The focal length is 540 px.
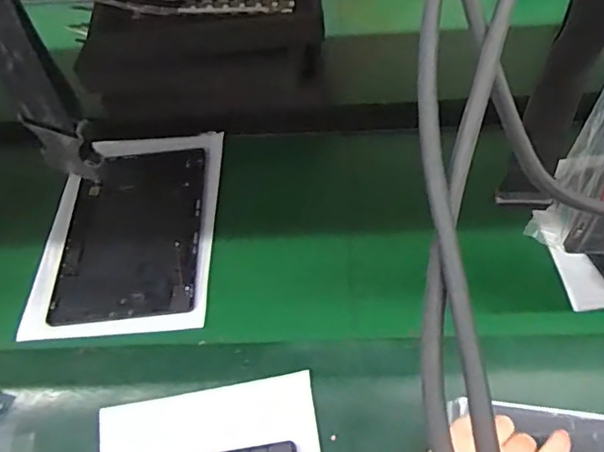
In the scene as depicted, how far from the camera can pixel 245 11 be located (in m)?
0.727

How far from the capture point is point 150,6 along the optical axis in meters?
0.739

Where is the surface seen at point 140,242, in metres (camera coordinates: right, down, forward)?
(-0.184, 0.019, 0.629)

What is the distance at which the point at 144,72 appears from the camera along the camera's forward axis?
73.0 cm

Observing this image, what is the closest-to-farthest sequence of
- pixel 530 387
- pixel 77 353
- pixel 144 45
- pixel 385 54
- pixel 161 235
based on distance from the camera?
1. pixel 530 387
2. pixel 77 353
3. pixel 161 235
4. pixel 144 45
5. pixel 385 54

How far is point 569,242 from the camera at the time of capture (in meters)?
0.376

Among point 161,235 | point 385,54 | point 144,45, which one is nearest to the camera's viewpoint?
point 161,235

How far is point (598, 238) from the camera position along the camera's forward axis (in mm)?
367

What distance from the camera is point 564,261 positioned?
21.93 inches

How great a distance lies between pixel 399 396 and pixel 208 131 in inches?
16.68

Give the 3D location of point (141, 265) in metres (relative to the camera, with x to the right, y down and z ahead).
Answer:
(-0.178, 0.043, 0.611)

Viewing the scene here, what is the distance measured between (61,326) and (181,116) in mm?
315

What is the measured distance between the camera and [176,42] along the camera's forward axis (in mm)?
728

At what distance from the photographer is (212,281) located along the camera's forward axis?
589mm

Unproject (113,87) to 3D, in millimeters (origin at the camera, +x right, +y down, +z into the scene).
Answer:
(-249, -183, 730)

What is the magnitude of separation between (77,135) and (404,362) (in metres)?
0.360

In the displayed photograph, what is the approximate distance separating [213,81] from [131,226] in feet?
0.761

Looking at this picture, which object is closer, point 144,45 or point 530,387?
point 530,387

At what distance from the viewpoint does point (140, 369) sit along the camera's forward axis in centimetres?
53.1

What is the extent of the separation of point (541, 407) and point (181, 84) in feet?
1.892

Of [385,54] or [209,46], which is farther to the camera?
[385,54]

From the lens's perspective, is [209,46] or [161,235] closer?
[161,235]

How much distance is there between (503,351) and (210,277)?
12.15 inches
